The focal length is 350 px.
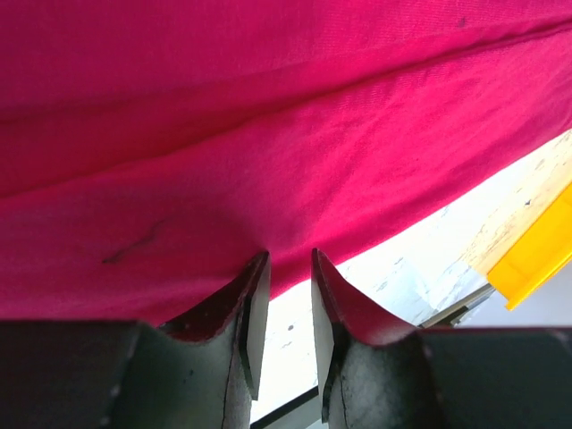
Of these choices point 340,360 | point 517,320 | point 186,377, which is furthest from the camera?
point 517,320

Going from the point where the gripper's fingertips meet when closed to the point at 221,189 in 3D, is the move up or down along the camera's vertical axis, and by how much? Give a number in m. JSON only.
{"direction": "up", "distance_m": 0.027}

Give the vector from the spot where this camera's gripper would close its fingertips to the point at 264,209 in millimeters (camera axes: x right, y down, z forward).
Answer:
(-8, -21, -20)

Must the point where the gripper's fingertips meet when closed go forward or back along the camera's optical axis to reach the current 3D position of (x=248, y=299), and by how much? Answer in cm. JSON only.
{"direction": "back", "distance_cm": 5.4}

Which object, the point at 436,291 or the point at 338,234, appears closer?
the point at 338,234

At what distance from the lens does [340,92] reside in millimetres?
116

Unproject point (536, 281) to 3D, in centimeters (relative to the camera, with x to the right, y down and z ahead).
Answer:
(37.0, 9.9, 52.1)

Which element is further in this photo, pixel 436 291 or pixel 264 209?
pixel 436 291

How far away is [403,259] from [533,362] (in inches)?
9.76

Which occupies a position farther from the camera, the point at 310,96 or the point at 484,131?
the point at 484,131

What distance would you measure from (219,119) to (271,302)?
114mm

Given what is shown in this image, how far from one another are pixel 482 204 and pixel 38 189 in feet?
1.02

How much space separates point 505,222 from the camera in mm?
406

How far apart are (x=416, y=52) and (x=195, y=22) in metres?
0.08

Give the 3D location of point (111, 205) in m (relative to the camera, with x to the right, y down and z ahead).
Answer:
(-0.050, -0.003, 0.097)

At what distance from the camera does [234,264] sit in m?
0.14

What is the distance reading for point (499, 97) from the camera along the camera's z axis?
0.18m

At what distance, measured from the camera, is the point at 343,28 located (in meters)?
0.10

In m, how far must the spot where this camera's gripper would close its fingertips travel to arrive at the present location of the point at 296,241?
0.01

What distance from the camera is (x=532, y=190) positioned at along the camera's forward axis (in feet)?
1.24

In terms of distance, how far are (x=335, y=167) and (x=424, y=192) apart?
87 mm

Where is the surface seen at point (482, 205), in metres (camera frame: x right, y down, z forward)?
(0.165, -0.010, 0.300)

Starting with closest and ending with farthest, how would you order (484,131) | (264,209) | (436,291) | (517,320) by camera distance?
1. (264,209)
2. (484,131)
3. (436,291)
4. (517,320)

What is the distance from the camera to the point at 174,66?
0.08 m

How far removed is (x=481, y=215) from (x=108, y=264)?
0.31 m

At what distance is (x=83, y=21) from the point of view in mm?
66

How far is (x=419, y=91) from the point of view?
136 mm
